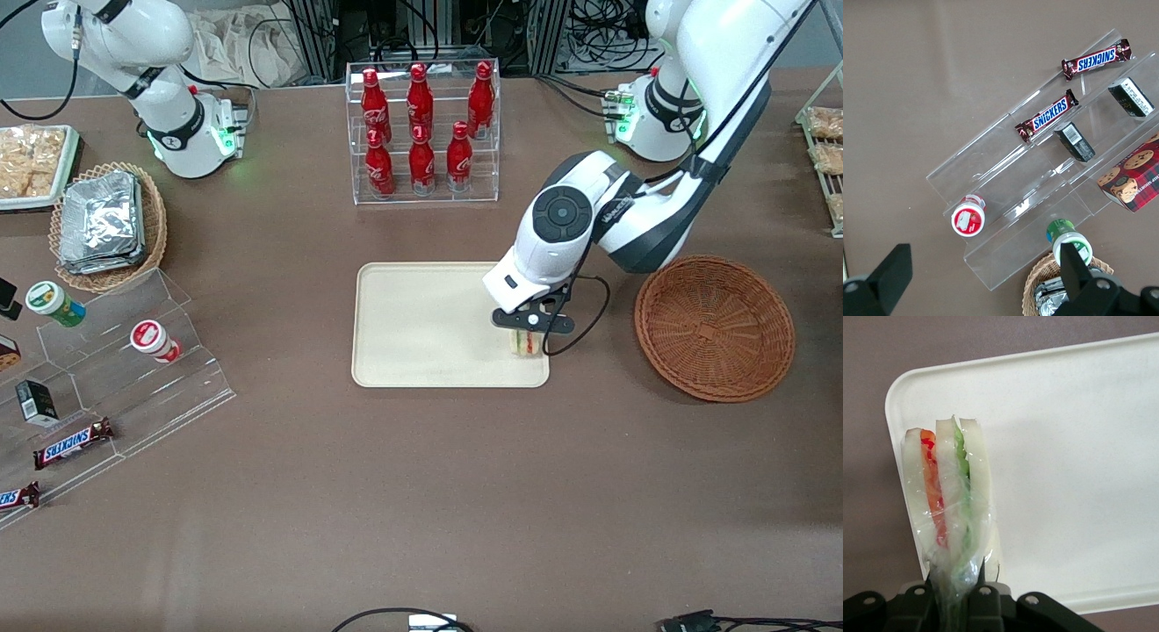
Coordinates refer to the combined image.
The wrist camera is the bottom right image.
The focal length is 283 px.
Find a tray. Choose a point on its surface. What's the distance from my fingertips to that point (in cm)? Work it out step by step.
Where the fingertips would meet: pixel (960, 570), depth ≈ 16.3 cm
Tray: pixel (1096, 462), depth ≈ 26.6 cm
Forward = object depth - fingertip depth = 26.6 - 16.3 = 10.3 cm
Right of the fingertips ≈ 12.0 cm
Down from the fingertips ≈ -6.9 cm
Distance = √(forward² + right² + down²) = √(10.3² + 12.0² + (-6.9)²) = 17.3 cm
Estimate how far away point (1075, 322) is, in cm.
23.5
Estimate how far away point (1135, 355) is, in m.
0.241
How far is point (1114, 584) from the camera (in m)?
0.301
